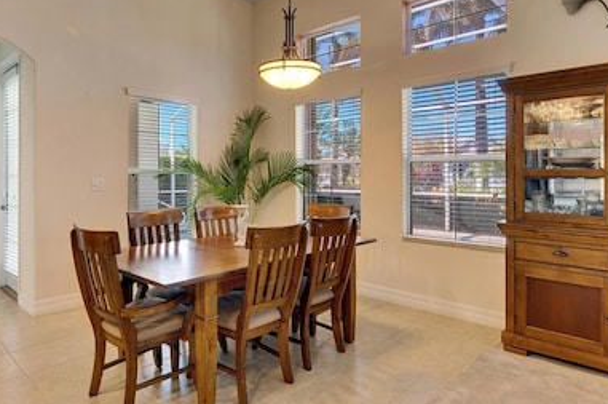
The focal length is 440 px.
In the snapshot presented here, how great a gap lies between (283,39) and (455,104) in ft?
7.59

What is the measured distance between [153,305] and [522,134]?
2828 mm

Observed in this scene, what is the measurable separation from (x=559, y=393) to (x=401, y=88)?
109 inches

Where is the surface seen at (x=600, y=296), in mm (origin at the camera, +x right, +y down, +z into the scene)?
(1875, 588, 3181)

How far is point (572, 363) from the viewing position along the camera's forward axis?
334 cm

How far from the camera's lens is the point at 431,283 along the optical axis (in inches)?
174

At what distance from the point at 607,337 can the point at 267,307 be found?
7.26ft

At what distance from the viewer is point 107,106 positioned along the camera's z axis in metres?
4.21

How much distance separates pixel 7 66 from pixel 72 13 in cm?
117

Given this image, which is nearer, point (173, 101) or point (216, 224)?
point (216, 224)

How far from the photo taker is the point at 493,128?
159 inches

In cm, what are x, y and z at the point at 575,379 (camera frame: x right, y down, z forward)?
(168, 111, 315)

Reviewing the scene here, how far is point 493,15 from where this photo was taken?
398 centimetres

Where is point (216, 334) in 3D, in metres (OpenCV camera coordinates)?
(-0.49, 0.71, 2.40)

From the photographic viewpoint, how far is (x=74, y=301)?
409cm

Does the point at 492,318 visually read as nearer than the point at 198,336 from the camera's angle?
No

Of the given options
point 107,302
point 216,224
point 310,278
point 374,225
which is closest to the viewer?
point 107,302

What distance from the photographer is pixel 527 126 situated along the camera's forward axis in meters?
3.43

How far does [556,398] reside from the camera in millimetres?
2888

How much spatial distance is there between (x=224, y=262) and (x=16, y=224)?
2.98 m

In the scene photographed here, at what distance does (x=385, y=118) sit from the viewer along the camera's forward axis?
15.0ft

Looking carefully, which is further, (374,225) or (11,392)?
(374,225)

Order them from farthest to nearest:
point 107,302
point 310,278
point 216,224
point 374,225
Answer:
point 374,225
point 216,224
point 310,278
point 107,302
